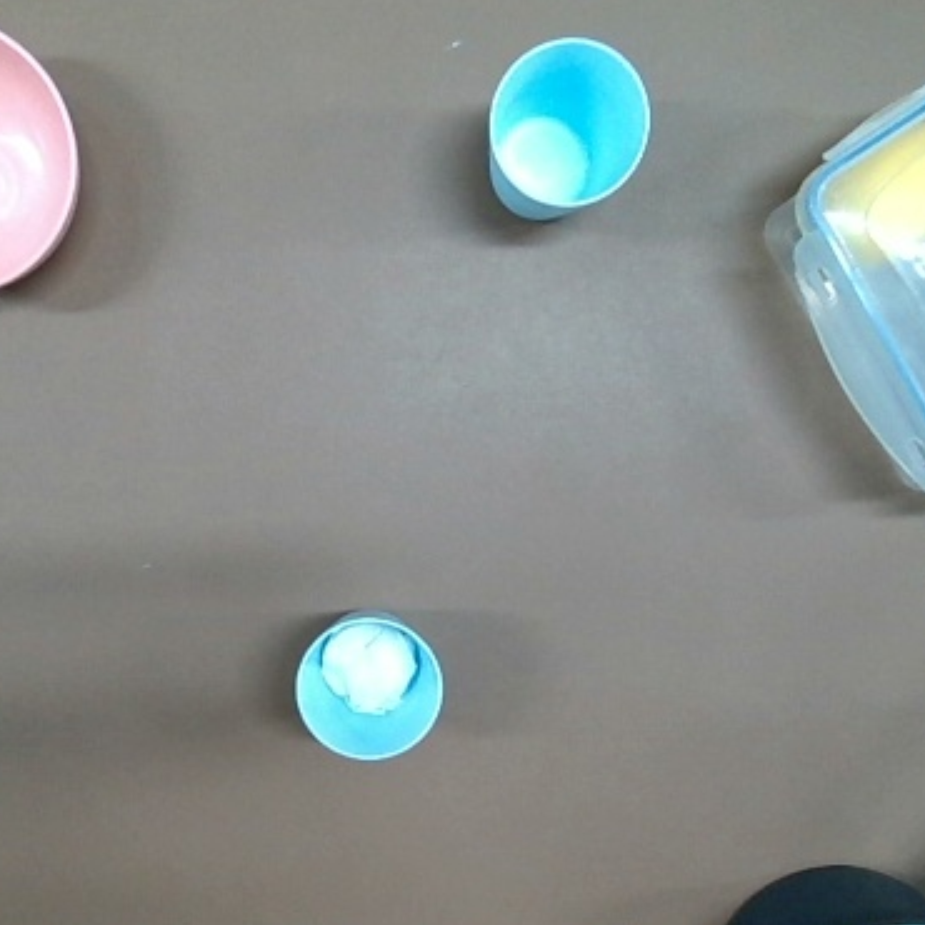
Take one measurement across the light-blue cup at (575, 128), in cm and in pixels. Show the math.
Real size ≈ 8.1 cm
Edge pixels: (491, 128), (648, 128)
Size in pixels = 648 - 491 = 157 px
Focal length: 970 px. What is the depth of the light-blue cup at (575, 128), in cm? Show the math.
Depth = focal length * real size / size in pixels = 970 * 8.1 / 157 = 50.0 cm
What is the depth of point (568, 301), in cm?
54.8
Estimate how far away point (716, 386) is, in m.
0.555
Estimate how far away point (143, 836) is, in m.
0.609
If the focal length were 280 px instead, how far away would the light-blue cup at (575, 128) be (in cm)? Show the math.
Depth = focal length * real size / size in pixels = 280 * 8.1 / 157 = 14.4 cm
